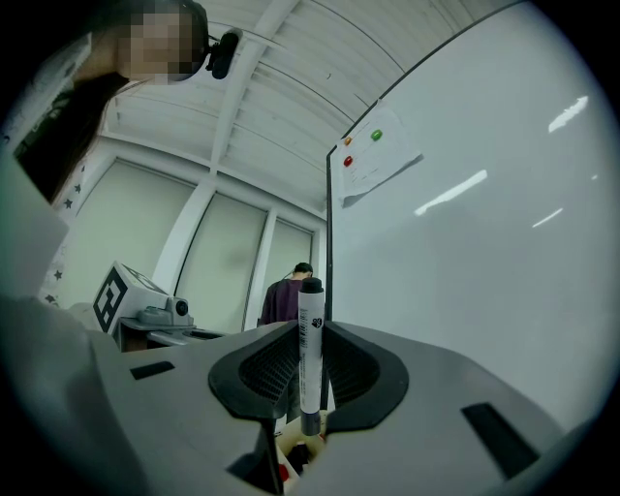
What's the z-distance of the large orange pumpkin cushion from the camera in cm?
large orange pumpkin cushion not found
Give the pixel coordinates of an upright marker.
(312, 334)
